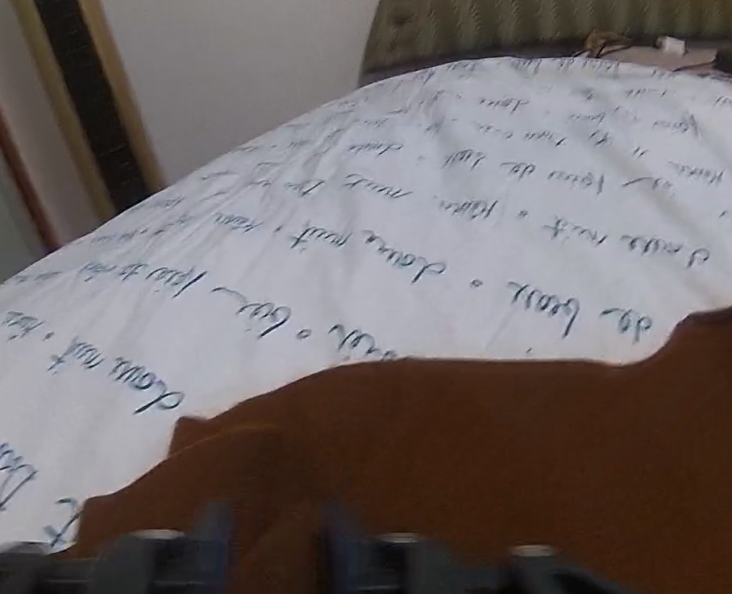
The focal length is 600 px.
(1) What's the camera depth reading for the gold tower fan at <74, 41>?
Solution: About 79.4 cm
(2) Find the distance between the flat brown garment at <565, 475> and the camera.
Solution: About 18.4 cm
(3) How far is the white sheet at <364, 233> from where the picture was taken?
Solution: About 33.3 cm
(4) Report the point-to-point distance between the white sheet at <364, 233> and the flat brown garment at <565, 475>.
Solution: About 18.7 cm
